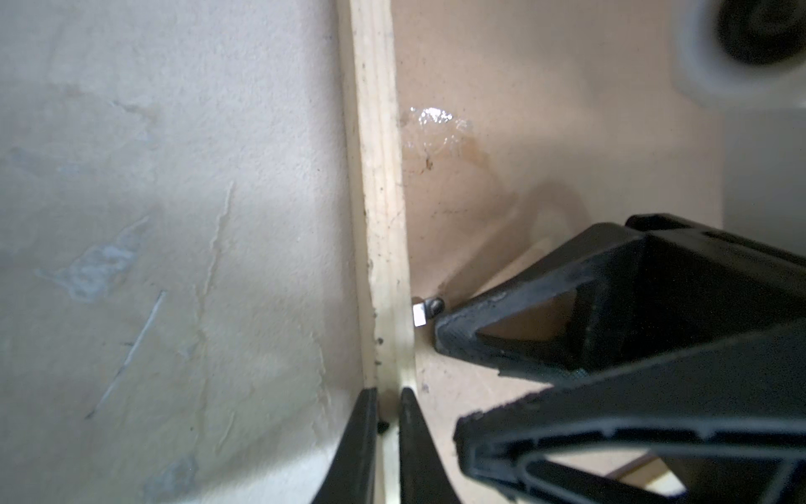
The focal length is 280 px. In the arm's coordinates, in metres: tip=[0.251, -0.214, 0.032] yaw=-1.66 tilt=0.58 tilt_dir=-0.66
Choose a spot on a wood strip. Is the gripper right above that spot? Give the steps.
Wood strip: at (384, 170)
Spot straight below the gripper: (385, 406)
Offset right in the image ≈ -0.001 m
Offset up in the image ≈ 0.073 m
Image right, in the arm's axes = (cos(yaw), sin(yaw)) = (cos(-1.66), sin(-1.66)) = (-0.089, -0.996)
Image up, in the arm's axes = (-sin(yaw), cos(yaw)) = (0.996, -0.089)
Move = offset right × image right + offset up × image up = -0.001 × (-0.089, -0.996) + 0.073 × (0.996, -0.089) = (0.073, -0.006) m
Target = tip + move = (0.251, -0.214) + (0.073, -0.006) = (0.324, -0.220) m
Length of the move = √(0.073² + (-0.006)²) = 0.073 m
Lined up (within 0.02 m)? 0.073 ≥ 0.02, so no
